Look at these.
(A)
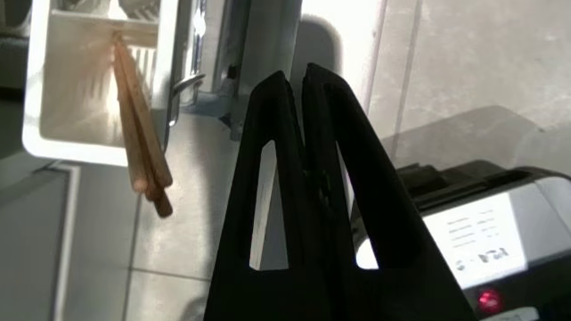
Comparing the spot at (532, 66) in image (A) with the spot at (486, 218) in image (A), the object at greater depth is the spot at (532, 66) in image (A).
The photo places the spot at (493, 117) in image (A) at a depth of 37in.
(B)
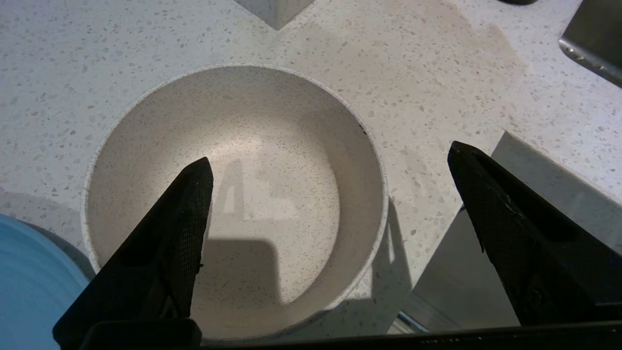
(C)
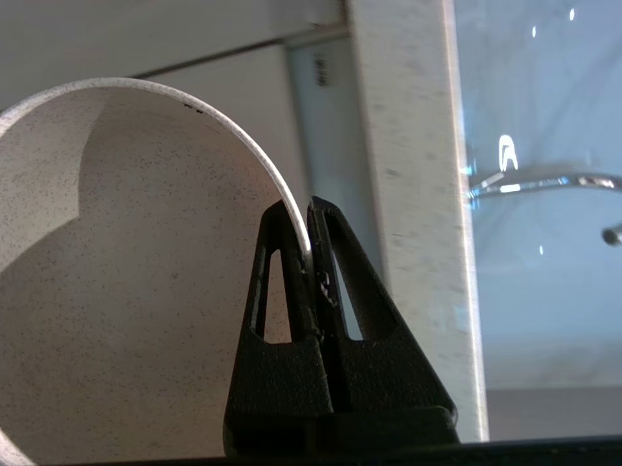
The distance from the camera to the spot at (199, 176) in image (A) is 36in.
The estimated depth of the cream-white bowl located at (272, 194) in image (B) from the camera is 7in.
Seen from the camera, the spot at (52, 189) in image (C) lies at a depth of 6in.
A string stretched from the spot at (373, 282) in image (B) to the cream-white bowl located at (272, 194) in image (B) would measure 3in.
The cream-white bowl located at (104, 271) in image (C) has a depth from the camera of 7in.
